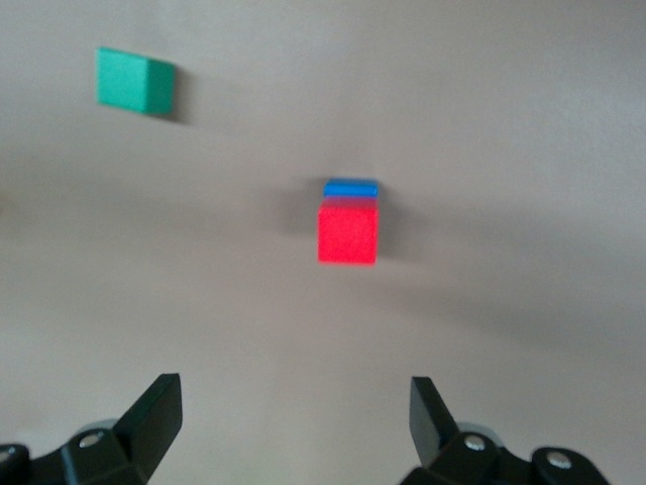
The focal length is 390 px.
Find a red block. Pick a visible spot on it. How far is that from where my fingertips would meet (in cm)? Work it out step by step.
Where the fingertips would meet: pixel (299, 386), depth ≈ 16.4 cm
Red block: pixel (348, 232), depth ≈ 32.0 cm
Forward = object depth - fingertip depth = 32.0 - 16.4 = 15.6 cm
Right of the fingertips ≈ 3.0 cm
Down from the fingertips ≈ -6.9 cm
Total distance = √(forward² + right² + down²) = √(15.6² + 3.0² + (-6.9)²) = 17.3 cm
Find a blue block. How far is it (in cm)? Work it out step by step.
Location: (350, 187)
Opposite edges: (324, 187), (378, 188)
Size in pixels = √((378 - 324)² + (188 - 187)²) = 54 px
True size ≈ 5.0 cm
Depth = focal length × true size / size in pixels = 390 × 5.0 / 54 = 36.1 cm
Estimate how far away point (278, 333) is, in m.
0.473
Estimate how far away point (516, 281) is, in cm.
41.7
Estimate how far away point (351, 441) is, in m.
0.511
